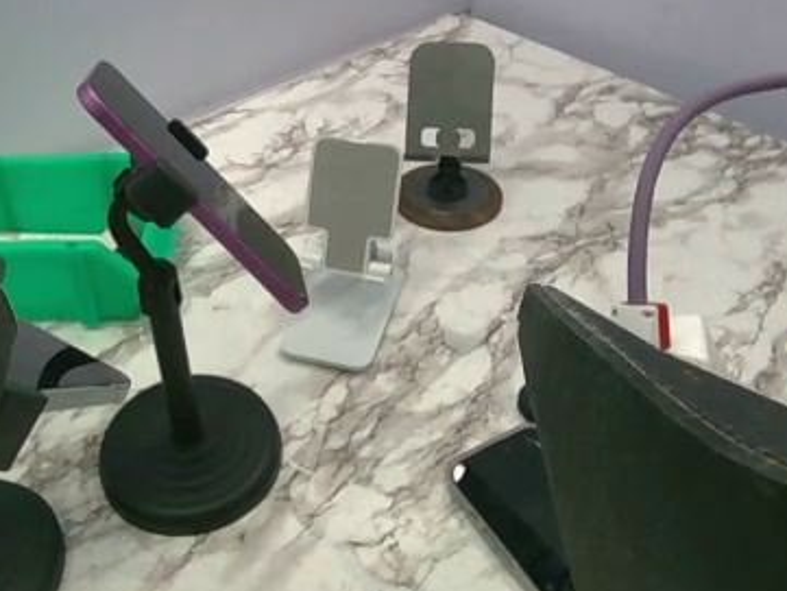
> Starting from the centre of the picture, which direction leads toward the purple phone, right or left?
left
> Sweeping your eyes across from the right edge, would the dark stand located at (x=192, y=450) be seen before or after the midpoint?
after
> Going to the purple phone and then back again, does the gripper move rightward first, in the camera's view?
no
